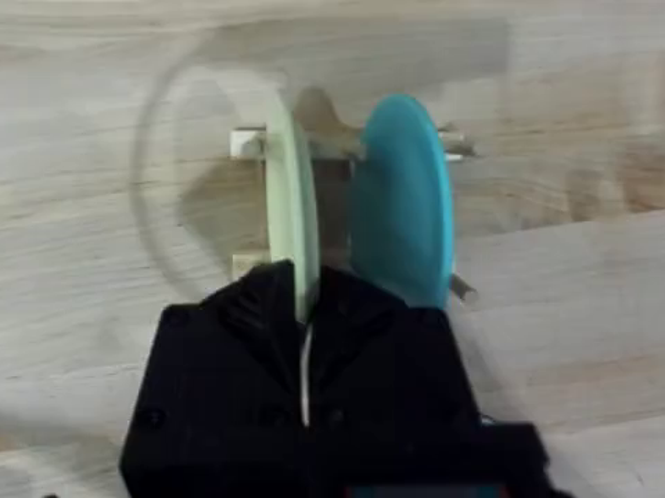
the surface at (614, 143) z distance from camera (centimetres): 30.3
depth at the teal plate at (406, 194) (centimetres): 21.7
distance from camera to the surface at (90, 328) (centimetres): 29.3
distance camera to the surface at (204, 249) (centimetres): 29.1
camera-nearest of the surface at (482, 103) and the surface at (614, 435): surface at (482, 103)
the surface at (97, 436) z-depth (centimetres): 30.7
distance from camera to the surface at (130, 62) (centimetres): 26.8
